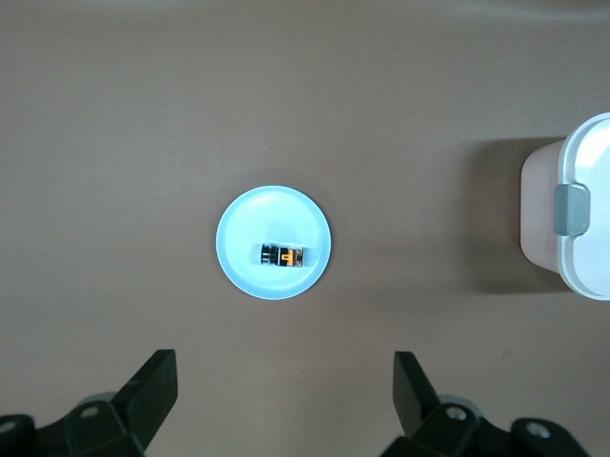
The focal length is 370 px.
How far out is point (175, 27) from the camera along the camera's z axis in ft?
1.92

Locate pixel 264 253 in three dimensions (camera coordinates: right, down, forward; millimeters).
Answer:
(-69, 33, 585)

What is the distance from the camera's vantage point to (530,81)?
1.940ft

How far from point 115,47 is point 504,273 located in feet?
2.42

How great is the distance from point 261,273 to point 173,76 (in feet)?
1.15

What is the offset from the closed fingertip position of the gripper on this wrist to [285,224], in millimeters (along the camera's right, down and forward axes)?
(-27, -76, 446)

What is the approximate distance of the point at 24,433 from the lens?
96 millimetres

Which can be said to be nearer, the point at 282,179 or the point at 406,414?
the point at 406,414

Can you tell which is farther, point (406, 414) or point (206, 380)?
point (206, 380)

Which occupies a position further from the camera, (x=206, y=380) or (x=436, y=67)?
(x=206, y=380)

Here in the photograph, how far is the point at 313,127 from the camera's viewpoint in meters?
0.60

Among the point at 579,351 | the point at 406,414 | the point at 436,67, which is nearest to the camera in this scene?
the point at 406,414

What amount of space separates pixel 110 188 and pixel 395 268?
1.615 feet

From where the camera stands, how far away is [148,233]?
61.5 cm

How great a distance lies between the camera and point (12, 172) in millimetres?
606

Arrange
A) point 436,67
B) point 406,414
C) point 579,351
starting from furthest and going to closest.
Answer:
point 579,351 → point 436,67 → point 406,414

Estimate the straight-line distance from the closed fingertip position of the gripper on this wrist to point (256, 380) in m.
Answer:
0.52

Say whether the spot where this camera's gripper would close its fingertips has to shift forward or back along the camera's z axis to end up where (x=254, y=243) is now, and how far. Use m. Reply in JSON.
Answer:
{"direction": "forward", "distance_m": 0.449}

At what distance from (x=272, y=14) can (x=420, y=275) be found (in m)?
0.49

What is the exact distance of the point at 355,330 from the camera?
62.9 centimetres

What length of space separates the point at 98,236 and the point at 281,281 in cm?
31.6

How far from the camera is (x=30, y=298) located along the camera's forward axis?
0.62 m

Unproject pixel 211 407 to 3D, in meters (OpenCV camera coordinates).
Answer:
(-0.169, 0.305, 0.641)

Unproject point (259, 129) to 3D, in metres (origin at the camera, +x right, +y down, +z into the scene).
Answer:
(-0.078, -0.167, 0.599)

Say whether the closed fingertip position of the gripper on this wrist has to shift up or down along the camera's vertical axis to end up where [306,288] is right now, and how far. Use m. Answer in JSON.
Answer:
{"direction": "down", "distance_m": 0.029}

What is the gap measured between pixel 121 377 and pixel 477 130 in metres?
0.73

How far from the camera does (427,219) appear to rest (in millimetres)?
612
